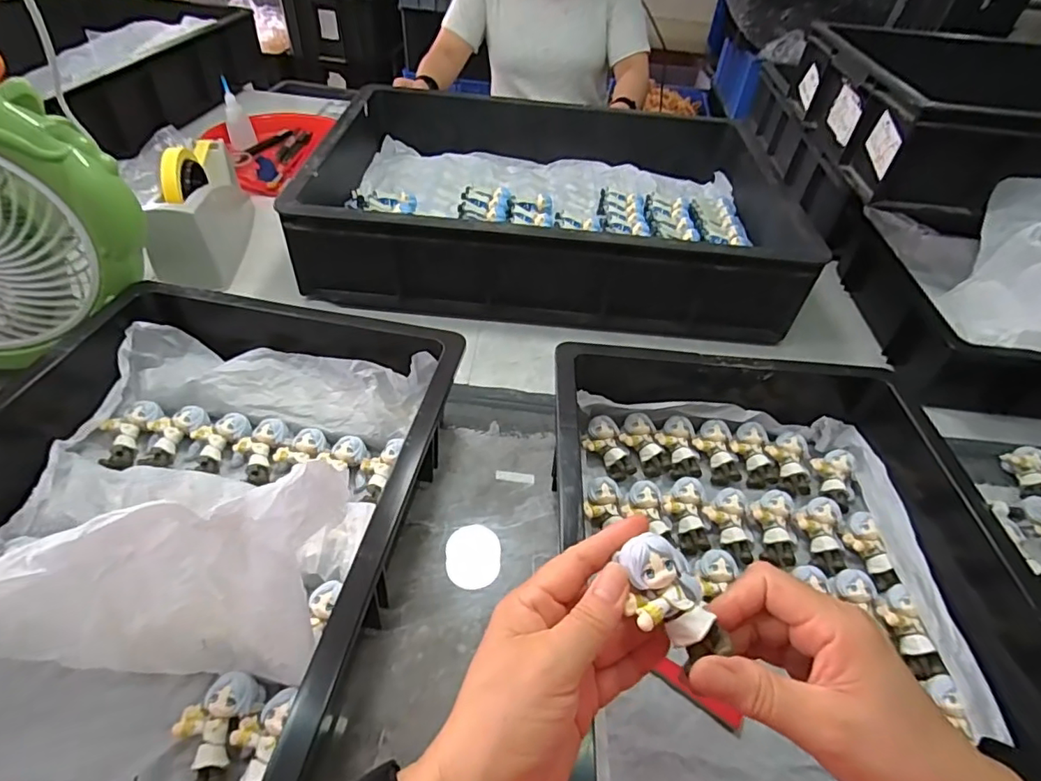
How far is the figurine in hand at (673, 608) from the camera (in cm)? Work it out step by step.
Edge pixels: (631, 539), (697, 660)
Actual size ≈ 6.5 cm
Size in the image = √((697 − 631)² + (660 − 539)²) = 138 px
Focal length ≈ 540 px
Depth = focal length × actual size ÷ size in the image = 540 × 6.5 ÷ 138 = 25.4 cm
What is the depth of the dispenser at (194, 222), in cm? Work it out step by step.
Edge pixels: (198, 140), (198, 289)
Actual size ≈ 18.3 cm
Size in the image = 289 − 140 = 149 px
Depth = focal length × actual size ÷ size in the image = 540 × 18.3 ÷ 149 = 66.3 cm
